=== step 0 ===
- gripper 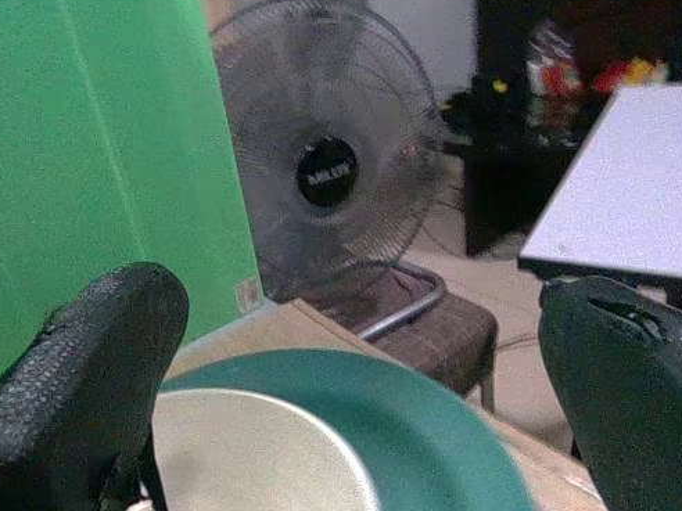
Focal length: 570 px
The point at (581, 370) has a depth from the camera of 3.4 inches.
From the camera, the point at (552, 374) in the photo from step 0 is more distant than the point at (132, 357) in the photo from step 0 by 0.9 inches.
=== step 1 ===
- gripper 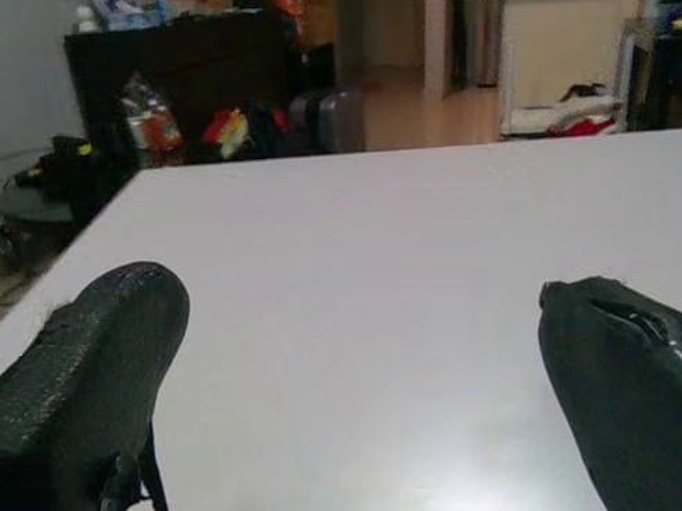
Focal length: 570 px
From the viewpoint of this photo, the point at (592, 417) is 3.4 inches away.
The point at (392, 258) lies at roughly 18.4 inches from the camera.
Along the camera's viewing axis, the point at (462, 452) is 11.1 inches out.
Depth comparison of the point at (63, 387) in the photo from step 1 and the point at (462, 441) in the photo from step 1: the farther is the point at (462, 441) in the photo from step 1.
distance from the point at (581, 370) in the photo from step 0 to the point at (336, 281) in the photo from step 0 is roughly 29.7 inches
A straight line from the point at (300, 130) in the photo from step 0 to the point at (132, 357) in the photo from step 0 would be 25.4 inches long.
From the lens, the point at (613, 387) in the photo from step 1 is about 3.2 inches away.
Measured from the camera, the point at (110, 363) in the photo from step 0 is 2.8 inches away.
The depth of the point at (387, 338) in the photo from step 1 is 14.7 inches.
